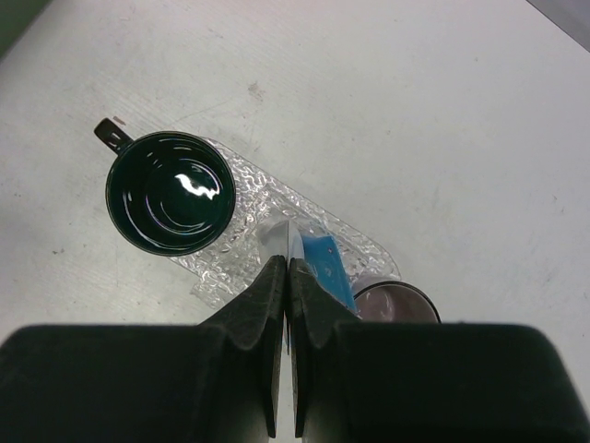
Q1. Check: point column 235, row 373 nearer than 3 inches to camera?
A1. yes

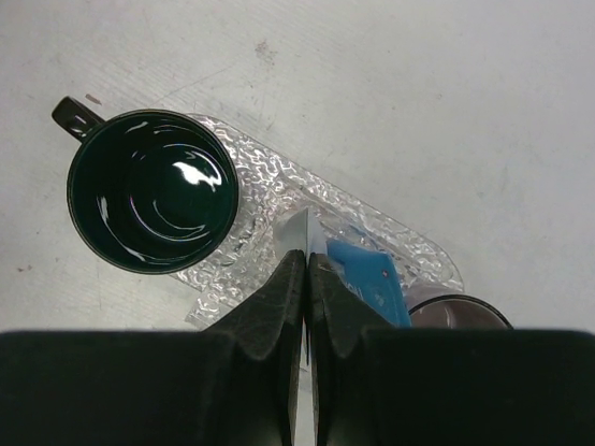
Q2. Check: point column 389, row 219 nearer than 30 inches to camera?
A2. yes

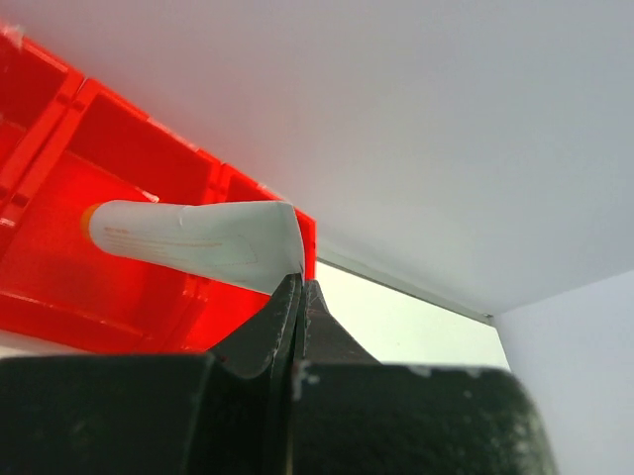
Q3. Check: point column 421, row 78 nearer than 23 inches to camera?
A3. yes

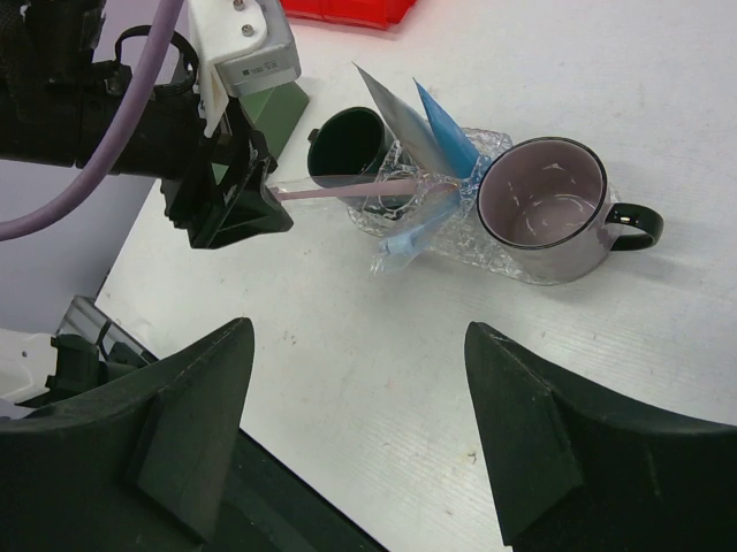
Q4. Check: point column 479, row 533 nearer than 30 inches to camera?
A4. yes

